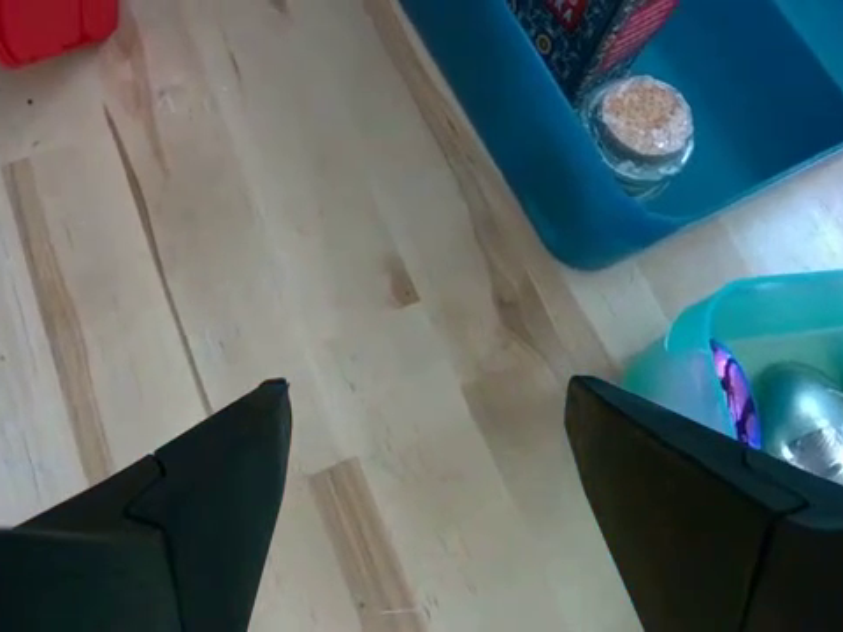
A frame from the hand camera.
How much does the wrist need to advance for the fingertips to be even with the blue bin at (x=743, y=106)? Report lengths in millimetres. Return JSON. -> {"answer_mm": 178}
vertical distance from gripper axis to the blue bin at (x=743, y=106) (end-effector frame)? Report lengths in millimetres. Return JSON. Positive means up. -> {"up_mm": 54}
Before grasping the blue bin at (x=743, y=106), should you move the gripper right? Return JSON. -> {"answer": true}
